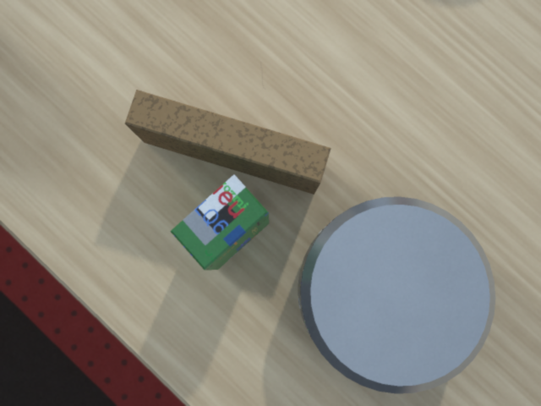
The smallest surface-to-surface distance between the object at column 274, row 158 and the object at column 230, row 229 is 1.0 cm.
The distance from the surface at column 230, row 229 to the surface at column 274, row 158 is 4.1 cm.
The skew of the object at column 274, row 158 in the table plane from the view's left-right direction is 17°.
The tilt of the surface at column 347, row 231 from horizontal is 0°.
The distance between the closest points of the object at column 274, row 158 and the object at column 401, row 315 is 1.6 cm.
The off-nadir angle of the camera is 7°.
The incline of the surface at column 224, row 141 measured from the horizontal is 0°.
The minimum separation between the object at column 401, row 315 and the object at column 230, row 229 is 2.3 cm.
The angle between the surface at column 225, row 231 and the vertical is 90°.
